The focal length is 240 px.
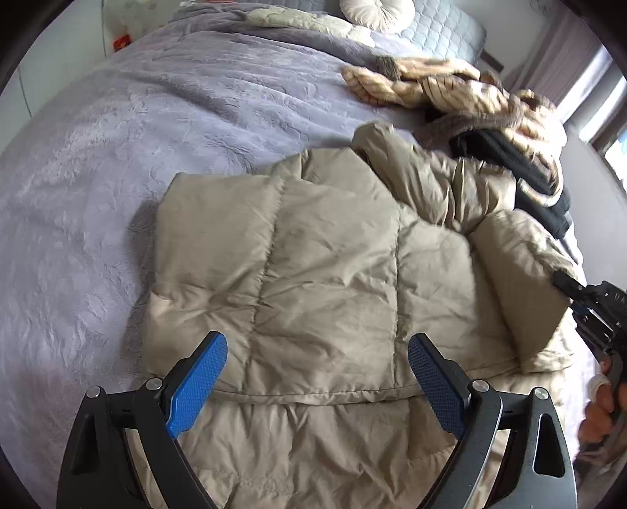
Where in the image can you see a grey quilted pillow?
[443, 31]

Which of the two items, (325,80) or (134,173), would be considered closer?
(134,173)

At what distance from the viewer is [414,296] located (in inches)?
6.83

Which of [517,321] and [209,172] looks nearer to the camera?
[517,321]

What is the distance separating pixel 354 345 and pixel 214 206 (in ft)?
0.452

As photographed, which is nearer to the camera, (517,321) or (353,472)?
(353,472)

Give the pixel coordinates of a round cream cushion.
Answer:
(376, 12)

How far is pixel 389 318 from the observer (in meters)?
0.163

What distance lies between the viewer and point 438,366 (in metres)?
0.080

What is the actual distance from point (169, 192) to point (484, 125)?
460 millimetres

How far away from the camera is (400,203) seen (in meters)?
0.217

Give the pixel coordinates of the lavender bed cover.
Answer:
(98, 176)

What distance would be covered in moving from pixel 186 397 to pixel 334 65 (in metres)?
0.727

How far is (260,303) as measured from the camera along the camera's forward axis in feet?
0.507

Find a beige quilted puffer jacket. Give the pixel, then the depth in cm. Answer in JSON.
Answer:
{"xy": [329, 255], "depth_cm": 16.9}

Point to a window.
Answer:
[611,117]

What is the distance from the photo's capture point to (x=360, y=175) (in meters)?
0.209

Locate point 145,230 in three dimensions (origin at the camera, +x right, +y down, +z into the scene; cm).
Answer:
(-16.3, -3.5, 18.8)

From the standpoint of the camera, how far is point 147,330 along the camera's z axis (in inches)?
5.24

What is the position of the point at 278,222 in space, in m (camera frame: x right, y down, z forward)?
(-0.025, -0.031, 0.167)

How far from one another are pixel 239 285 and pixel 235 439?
0.344 ft

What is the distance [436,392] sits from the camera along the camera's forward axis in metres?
0.076
